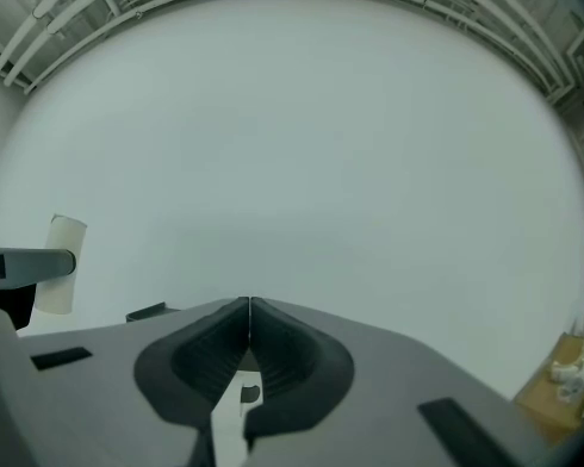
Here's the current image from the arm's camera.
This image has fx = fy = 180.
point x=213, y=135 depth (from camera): 0.281 metres.
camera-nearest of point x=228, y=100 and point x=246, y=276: Point x=246, y=276.
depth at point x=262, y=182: 0.275 metres.
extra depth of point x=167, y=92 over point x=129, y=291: 0.060 metres.
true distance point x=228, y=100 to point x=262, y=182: 0.211 metres.
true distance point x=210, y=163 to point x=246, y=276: 0.198 metres.
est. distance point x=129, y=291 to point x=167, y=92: 0.458 metres.
